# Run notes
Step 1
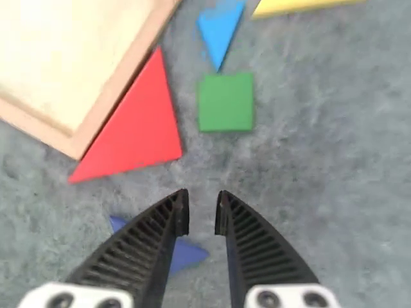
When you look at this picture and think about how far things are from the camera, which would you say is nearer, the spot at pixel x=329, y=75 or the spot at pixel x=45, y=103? The spot at pixel x=45, y=103 is nearer the lens.
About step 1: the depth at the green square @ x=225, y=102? Roughly 0.189 m.
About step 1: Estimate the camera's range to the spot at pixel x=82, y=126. The camera is 0.170 m from the spot at pixel x=82, y=126.
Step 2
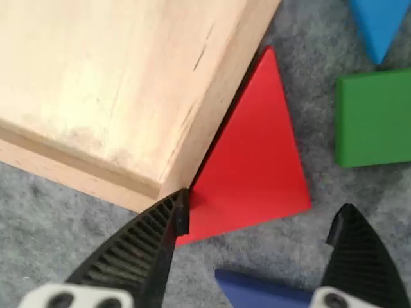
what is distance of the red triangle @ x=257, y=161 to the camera Depth: 0.114 m.
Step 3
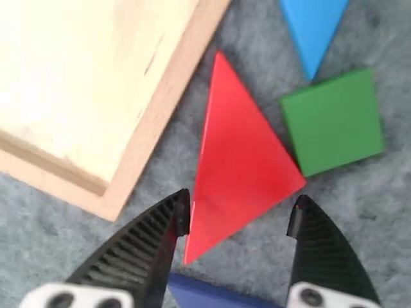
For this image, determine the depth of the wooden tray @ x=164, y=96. That's 0.114 m.
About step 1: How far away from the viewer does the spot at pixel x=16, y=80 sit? 0.168 m, roughly.
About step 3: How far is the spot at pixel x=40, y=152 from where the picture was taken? It's 0.128 m away.
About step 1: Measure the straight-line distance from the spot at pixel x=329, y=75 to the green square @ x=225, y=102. About 0.085 m apart.
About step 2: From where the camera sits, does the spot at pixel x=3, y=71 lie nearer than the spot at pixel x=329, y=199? yes
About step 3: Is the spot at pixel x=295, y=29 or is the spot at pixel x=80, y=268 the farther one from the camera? That's the spot at pixel x=295, y=29.
